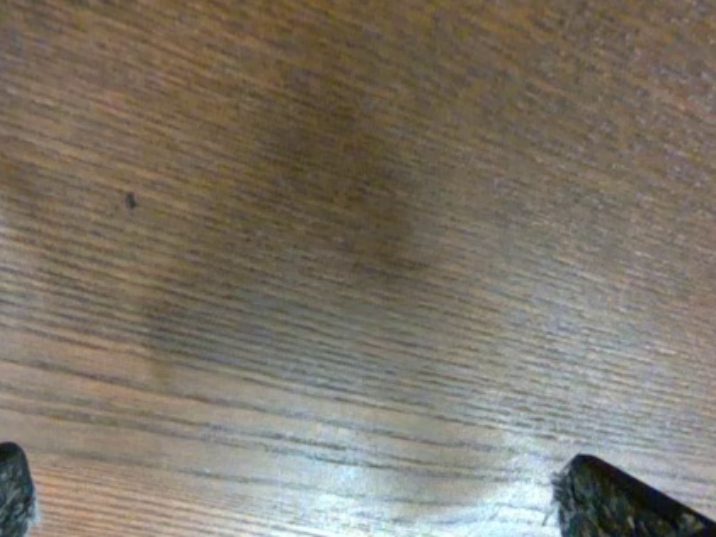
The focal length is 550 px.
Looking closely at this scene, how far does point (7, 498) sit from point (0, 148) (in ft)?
0.196

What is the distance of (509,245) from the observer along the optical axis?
0.122 metres

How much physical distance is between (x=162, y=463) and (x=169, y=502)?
1.2 cm

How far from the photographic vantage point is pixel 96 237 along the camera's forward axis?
10.2 cm

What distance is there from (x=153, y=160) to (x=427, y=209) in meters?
0.054

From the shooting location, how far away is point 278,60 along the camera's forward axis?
3.87 inches

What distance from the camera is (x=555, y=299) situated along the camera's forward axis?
12.9cm

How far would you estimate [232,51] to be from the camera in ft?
0.315

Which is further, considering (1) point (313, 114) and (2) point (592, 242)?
(2) point (592, 242)

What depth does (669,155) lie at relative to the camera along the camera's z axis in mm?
122

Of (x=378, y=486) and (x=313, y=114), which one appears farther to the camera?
(x=378, y=486)

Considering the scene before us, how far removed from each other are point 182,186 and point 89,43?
0.093 ft

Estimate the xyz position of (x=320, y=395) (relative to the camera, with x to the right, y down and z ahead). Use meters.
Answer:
(-0.009, 0.029, 0.126)

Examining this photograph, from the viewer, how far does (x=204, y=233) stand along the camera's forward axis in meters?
0.107

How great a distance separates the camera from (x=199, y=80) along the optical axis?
9.7cm

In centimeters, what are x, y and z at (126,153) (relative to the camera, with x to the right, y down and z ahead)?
(-4.2, -2.1, 9.8)

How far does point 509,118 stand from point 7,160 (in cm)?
9.4

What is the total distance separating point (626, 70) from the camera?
0.371 ft

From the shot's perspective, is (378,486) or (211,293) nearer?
(211,293)

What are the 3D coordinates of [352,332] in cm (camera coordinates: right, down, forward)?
(-0.1, 1.4, 12.2)

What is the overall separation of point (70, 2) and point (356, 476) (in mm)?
118
